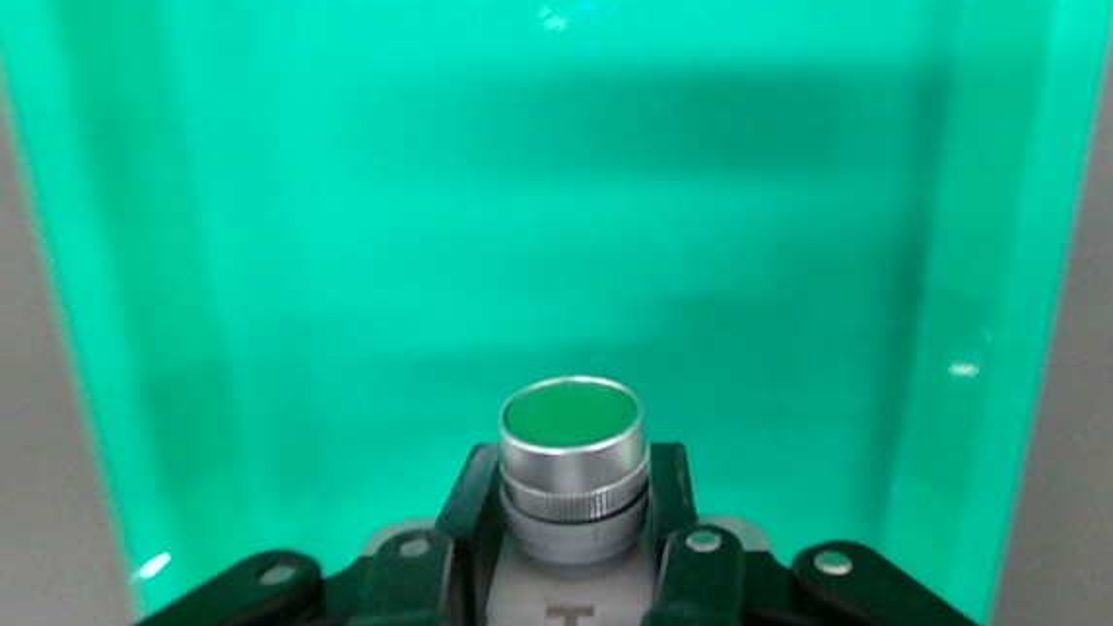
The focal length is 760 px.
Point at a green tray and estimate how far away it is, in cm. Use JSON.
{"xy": [313, 150], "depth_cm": 21.3}
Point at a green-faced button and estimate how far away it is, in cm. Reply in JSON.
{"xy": [570, 438], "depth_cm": 13.3}
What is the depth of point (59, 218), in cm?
18.6
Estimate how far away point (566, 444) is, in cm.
13.0
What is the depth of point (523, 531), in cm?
13.5
